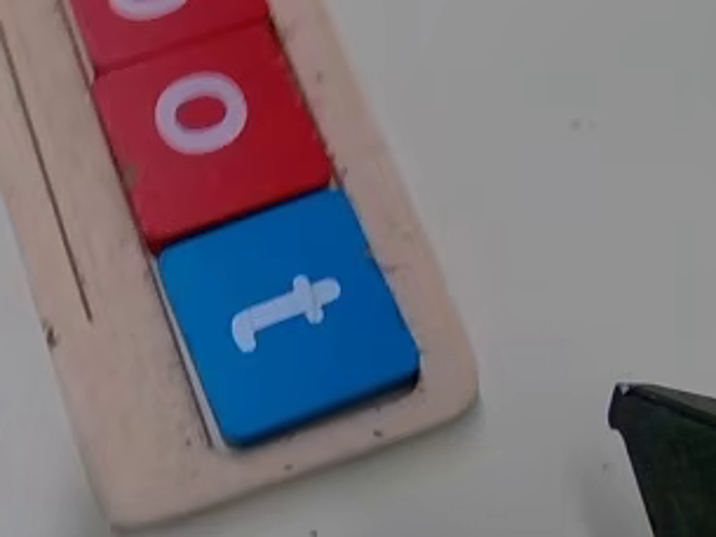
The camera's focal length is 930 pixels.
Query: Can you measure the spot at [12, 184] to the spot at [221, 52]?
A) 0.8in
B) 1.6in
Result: B
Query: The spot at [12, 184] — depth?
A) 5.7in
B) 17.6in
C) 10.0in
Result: A
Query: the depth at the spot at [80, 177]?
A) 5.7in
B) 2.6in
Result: A
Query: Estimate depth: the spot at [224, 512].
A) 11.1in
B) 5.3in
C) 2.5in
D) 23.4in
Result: B
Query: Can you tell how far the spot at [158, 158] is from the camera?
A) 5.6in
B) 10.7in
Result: A
